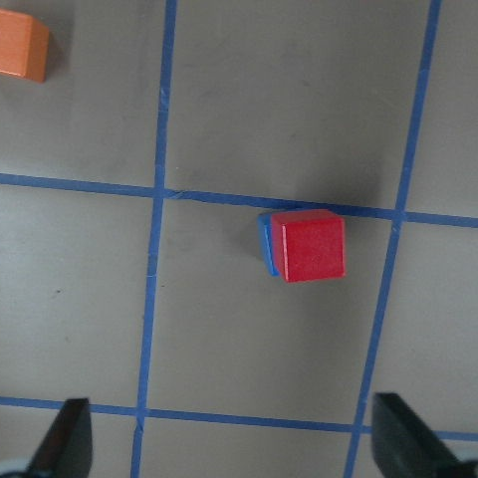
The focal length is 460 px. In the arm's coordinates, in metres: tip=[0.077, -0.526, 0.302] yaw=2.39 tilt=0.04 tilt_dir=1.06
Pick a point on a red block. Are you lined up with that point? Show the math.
Red block: at (308, 238)
Where the gripper would land: (203, 250)
Error right in the picture ≈ 0.079 m
Error up in the picture ≈ 0.025 m
Picture right, in the arm's axes = (cos(yaw), sin(yaw)) = (cos(2.39), sin(2.39)) = (-0.731, 0.683)
Picture up, in the arm's axes = (-sin(yaw), cos(yaw)) = (-0.683, -0.731)
Move = error right × picture right + error up × picture up = 0.079 × (-0.731, 0.683) + 0.025 × (-0.683, -0.731) = (-0.075, 0.036) m
Goal = tip + move = (0.077, -0.526) + (-0.075, 0.036) = (0.002, -0.490) m
Distance to move = √((-0.075)² + 0.036²) = 0.083 m
Lined up (within 0.02 m)? 0.083 ≥ 0.02, so no
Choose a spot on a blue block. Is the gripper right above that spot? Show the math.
Blue block: at (264, 219)
Where the gripper would land: (203, 250)
Error right in the picture ≈ 0.056 m
Error up in the picture ≈ 0.033 m
Picture right, in the arm's axes = (cos(yaw), sin(yaw)) = (cos(2.39), sin(2.39)) = (-0.731, 0.683)
Picture up, in the arm's axes = (-sin(yaw), cos(yaw)) = (-0.683, -0.731)
Move = error right × picture right + error up × picture up = 0.056 × (-0.731, 0.683) + 0.033 × (-0.683, -0.731) = (-0.063, 0.014) m
Goal = tip + move = (0.077, -0.526) + (-0.063, 0.014) = (0.014, -0.512) m
Distance to move = √((-0.063)² + 0.014²) = 0.065 m
Lined up (within 0.02 m)? 0.065 ≥ 0.02, so no
